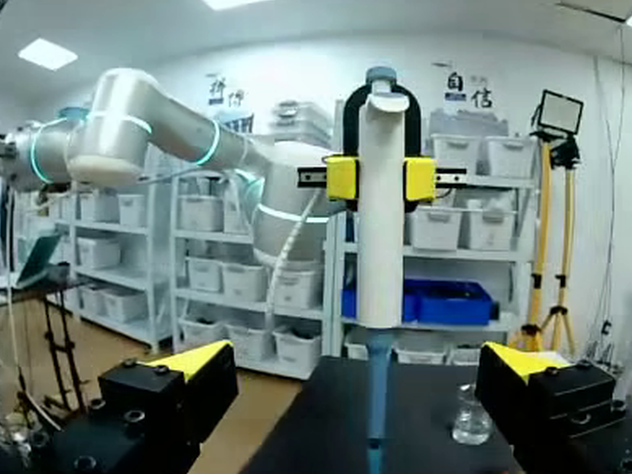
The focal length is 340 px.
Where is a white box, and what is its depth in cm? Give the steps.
Position in the image: (434, 228)
Opposite edges: (435, 206), (435, 249)
Span in the image = 249 - 206 = 43 px
Physical span ~ 23.0 cm
Distance = focal length * physical span / span in the image = 340 * 23.0 / 43 = 181.9 cm
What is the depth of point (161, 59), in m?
2.779
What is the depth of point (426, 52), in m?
2.396
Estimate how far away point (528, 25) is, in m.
2.034
